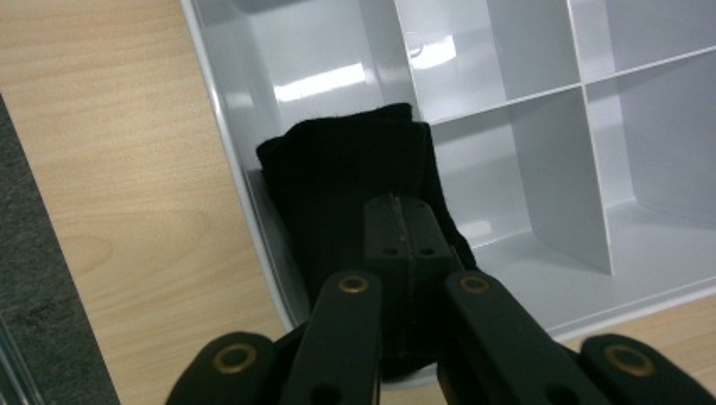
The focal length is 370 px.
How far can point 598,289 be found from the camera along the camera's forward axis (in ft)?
0.45

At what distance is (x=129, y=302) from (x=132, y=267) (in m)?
0.02

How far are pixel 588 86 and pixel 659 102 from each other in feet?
0.10

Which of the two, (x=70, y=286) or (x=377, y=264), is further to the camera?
(x=70, y=286)

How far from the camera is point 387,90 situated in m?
0.17

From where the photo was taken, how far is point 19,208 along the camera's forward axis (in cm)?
77.9

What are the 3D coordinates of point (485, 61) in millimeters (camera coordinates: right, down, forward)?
(63, -70, 182)

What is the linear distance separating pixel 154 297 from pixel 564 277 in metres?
0.19

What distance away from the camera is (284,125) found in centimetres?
17.5

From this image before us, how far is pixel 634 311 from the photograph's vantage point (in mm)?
122

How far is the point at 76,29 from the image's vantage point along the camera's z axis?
0.16m

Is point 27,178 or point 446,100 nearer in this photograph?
point 446,100

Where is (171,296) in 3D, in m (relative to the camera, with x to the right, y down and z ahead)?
(-0.094, 0.047, 0.182)

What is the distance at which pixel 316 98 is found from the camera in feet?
0.58

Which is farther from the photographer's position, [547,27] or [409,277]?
[547,27]

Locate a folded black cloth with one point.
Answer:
(355, 179)

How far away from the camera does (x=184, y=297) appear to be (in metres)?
0.18

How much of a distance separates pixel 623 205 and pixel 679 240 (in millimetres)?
46
